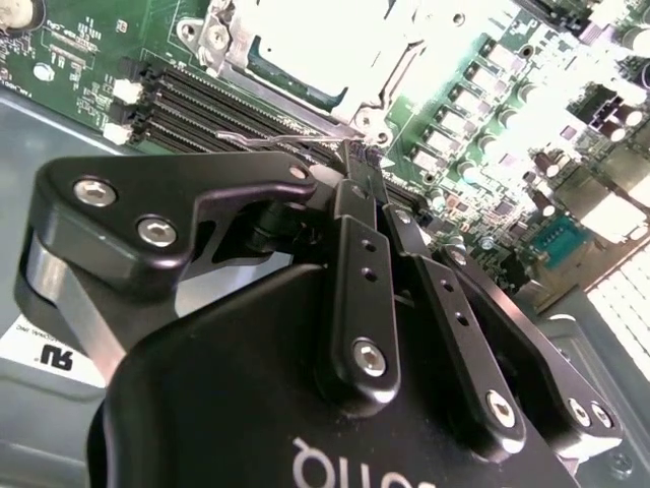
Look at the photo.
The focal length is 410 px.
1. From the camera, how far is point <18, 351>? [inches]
roughly 4.2 in
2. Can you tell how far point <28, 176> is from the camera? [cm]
roughly 15.5 cm
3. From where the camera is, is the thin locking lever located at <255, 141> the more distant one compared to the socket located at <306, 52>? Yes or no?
yes
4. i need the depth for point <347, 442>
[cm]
roughly 6.2 cm
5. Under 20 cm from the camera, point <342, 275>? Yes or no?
yes
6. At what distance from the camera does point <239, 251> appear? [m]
roughly 0.110 m
